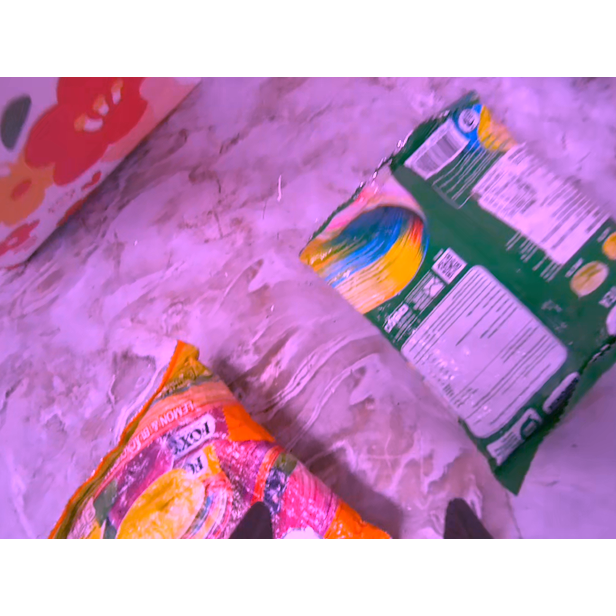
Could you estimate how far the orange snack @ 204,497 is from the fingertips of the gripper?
About 12.7 cm
